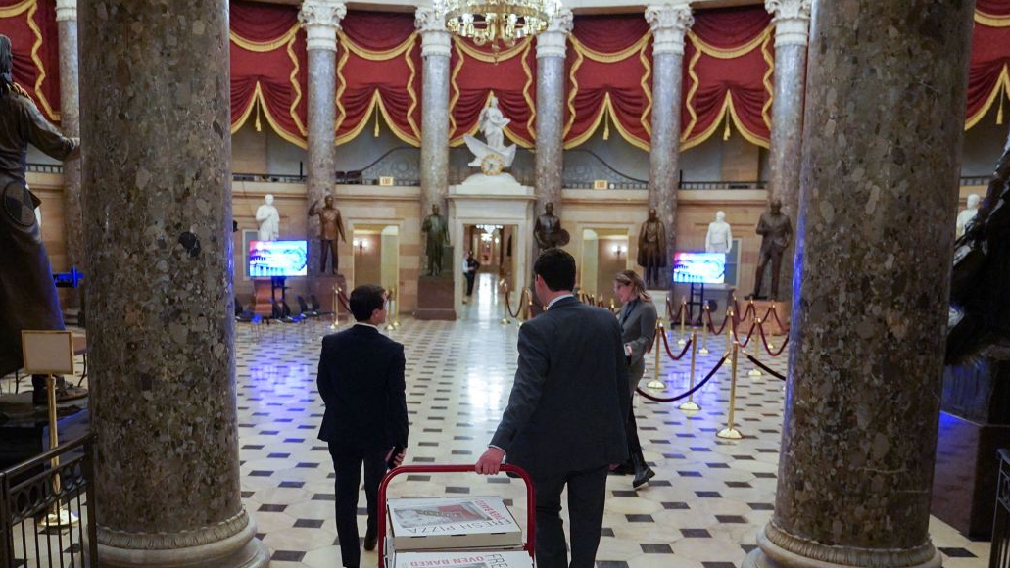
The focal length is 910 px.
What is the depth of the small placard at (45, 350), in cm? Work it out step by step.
Edges: (22, 353), (74, 353)
Physical size ≈ 29.6 cm
Apparent size = 74 − 22 = 52 px
Distance = focal length × physical size / apparent size = 910 × 29.6 / 52 = 518.0 cm
